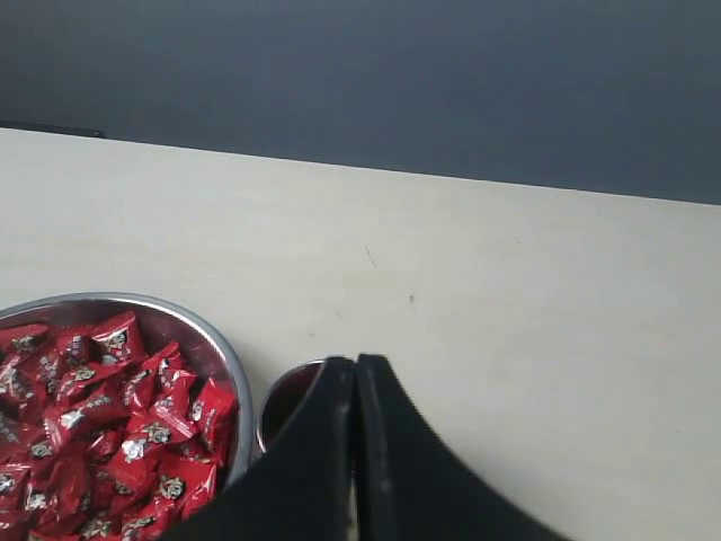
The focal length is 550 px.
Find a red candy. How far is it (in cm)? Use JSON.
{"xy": [118, 338], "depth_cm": 36.9}
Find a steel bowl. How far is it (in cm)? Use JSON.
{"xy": [163, 321], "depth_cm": 37.1}
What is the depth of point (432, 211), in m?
0.526
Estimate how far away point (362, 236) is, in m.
0.495
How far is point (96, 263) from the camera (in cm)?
46.2
